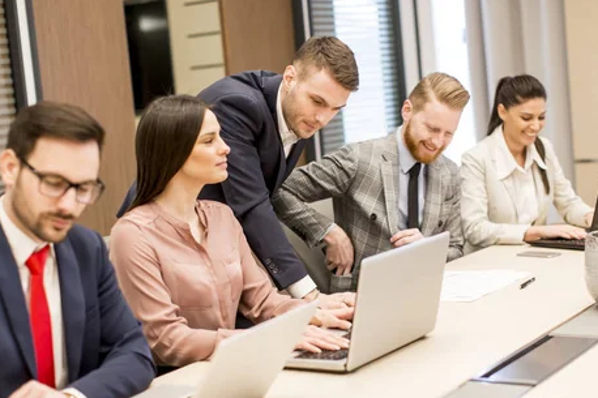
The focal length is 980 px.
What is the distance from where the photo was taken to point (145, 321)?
2263mm

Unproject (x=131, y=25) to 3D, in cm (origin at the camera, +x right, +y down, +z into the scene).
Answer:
(-93, -96, 547)

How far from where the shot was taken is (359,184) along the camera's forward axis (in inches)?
135

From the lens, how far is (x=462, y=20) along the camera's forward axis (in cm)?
610

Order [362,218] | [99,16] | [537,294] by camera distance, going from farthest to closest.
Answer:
1. [99,16]
2. [362,218]
3. [537,294]

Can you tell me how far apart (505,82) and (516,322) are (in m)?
1.71

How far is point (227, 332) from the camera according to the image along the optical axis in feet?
7.41

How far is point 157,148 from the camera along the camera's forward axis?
95.1 inches

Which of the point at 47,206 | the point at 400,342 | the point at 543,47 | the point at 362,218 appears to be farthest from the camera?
the point at 543,47

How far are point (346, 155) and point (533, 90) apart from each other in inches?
33.6

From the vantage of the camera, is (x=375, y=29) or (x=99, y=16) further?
(x=375, y=29)

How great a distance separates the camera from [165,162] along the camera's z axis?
241 centimetres

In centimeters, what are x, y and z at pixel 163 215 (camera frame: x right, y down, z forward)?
(-33, 4, 240)

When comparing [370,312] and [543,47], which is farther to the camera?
[543,47]

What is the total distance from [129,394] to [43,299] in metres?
0.25

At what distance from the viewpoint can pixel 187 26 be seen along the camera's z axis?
542 centimetres

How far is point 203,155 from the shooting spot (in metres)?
2.42

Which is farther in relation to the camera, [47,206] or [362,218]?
[362,218]

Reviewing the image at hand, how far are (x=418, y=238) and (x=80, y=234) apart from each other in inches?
59.5

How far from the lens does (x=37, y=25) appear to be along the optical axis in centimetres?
388

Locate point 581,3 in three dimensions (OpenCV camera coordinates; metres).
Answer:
(1.50, -1.04, 5.21)

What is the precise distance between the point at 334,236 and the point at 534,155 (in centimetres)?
108

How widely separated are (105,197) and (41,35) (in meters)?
0.72
